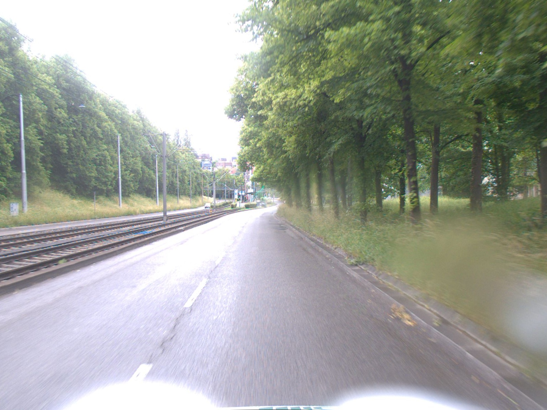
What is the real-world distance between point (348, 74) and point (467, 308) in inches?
319

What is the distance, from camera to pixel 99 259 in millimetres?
14432

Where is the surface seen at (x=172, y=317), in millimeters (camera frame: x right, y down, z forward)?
(-1348, 1430, 7384)

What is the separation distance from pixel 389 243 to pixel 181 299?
17.6ft

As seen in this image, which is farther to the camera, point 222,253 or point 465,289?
point 222,253

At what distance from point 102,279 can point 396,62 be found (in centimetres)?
703

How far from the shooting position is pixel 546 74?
742 inches

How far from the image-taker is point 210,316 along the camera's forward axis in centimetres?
753

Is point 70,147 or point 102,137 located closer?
point 70,147

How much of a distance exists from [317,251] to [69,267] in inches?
322

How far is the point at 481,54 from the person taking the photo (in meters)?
8.50

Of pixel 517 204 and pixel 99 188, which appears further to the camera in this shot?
pixel 99 188

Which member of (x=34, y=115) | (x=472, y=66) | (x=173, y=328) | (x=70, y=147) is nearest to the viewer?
(x=173, y=328)

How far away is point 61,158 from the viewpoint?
2537 inches

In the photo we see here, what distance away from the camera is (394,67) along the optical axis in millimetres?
12001

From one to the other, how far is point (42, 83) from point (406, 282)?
5847 cm

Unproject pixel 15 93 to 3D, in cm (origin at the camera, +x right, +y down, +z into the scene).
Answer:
(-2422, -1000, 5189)

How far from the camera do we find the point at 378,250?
434 inches

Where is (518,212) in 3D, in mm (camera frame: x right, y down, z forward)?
(10407, 305, 23459)

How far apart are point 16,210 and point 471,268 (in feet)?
143

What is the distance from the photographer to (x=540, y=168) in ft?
124

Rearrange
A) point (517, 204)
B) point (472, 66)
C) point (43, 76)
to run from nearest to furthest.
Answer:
1. point (472, 66)
2. point (517, 204)
3. point (43, 76)

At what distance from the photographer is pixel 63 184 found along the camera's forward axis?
65059 mm
